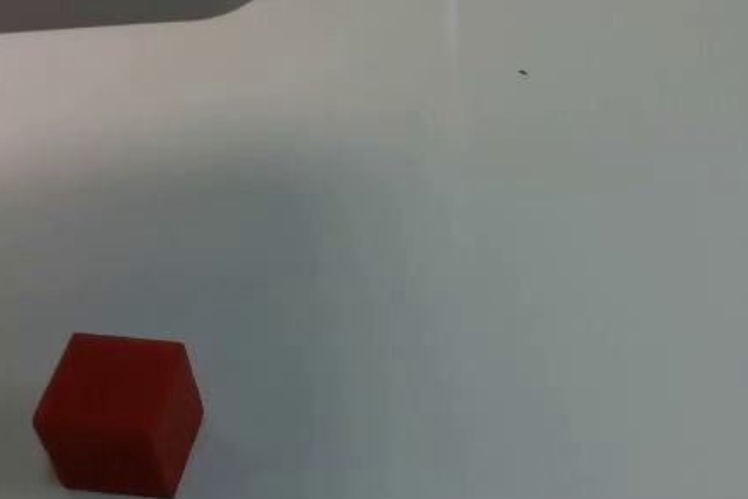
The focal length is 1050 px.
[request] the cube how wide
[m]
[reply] 0.073 metres.
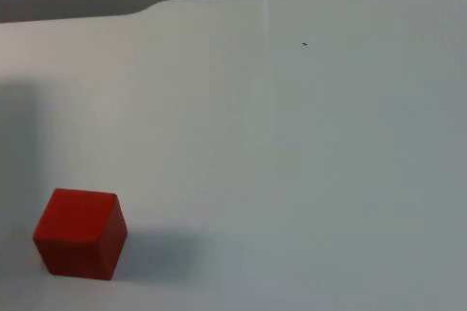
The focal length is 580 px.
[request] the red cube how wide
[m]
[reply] 0.072 metres.
